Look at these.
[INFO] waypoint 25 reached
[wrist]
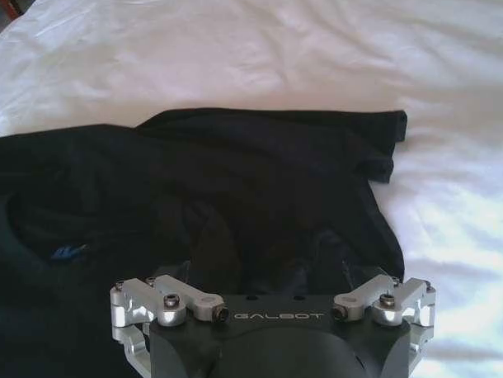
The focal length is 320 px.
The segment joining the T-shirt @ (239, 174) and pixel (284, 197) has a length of 5.6 centimeters.
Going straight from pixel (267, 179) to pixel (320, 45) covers 22.9 centimeters.
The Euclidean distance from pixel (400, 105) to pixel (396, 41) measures 11.5 centimeters.
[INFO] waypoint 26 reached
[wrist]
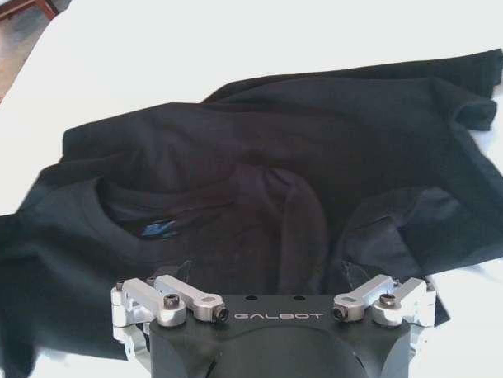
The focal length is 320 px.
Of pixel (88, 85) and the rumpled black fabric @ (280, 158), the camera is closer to the rumpled black fabric @ (280, 158).
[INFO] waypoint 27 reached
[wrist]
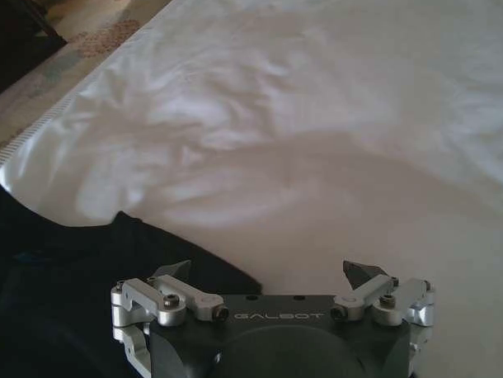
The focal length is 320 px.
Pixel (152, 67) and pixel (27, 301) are 40.9 centimeters apart.
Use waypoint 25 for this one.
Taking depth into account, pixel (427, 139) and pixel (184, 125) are 26.5 centimeters apart.
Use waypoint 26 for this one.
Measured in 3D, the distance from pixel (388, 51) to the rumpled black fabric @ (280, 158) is 17.7 centimeters.
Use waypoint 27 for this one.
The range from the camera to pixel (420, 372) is 20.2 centimeters.
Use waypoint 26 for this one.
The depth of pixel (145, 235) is 32.6 centimeters.
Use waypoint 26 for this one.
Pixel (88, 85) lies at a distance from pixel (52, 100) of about 8.8 centimeters.
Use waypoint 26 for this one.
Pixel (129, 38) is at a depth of 57.7 centimeters.
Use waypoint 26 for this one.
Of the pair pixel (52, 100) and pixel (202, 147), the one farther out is pixel (52, 100).
